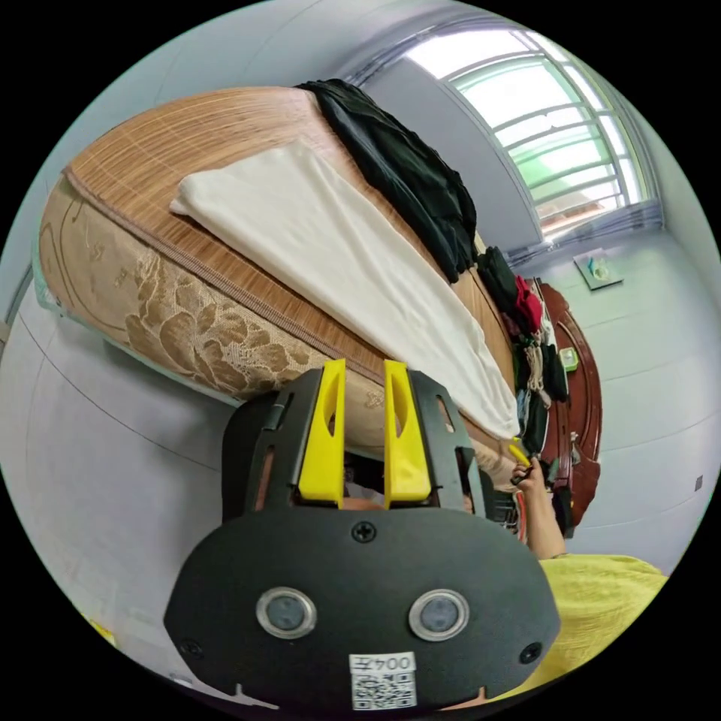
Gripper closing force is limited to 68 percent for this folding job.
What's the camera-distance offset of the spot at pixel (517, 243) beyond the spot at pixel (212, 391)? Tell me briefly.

It's 170.0 cm farther away.

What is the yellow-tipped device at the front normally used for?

It is a gripper used for grasping and picking things up.

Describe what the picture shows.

A gripper with yellow fingers is held in front of a bed with a woven mat, on which a long white cloth, a dark garment and a pile of other clothes are lying, with a bright window behind.

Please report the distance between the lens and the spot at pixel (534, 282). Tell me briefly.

194.5 cm from the camera.

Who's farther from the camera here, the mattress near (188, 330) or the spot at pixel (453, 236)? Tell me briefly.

The spot at pixel (453, 236), by depth.

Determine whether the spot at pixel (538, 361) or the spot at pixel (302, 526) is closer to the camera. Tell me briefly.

I'd say the spot at pixel (302, 526).

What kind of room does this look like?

It looks like a bedroom.

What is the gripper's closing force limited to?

The closing force is limited to 68 percent.

